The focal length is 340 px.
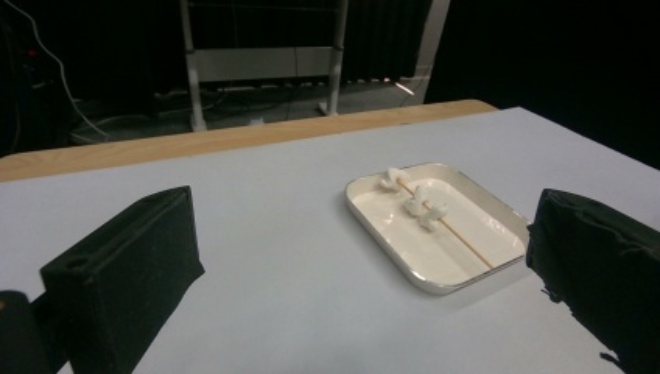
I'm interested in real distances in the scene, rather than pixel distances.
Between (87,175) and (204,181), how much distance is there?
118 mm

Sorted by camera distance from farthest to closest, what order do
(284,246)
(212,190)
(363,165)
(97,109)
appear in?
(97,109) > (363,165) > (212,190) > (284,246)

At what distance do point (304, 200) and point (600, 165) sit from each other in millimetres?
433

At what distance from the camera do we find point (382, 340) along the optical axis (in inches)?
9.13

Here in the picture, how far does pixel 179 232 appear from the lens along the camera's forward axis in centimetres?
8.1

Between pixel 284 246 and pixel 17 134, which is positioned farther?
pixel 17 134

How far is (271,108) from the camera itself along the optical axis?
6.471 ft

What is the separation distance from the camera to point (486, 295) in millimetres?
272

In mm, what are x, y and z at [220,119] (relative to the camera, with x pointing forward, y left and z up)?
(1807, 588, 366)

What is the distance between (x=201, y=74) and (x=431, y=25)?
166.5 centimetres

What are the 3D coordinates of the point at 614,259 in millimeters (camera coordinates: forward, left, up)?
(62, -53, -13)

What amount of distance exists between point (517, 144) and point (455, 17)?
3.131 feet

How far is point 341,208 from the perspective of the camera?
34.5 cm

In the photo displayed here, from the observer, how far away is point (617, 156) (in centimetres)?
50.9

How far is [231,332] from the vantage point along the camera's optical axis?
22.6 centimetres

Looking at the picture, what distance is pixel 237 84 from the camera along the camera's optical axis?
6.760ft

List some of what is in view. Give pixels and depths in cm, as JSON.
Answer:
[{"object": "thin skewer", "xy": [458, 236], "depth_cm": 32.2}]

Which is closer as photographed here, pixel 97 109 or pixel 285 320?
pixel 285 320
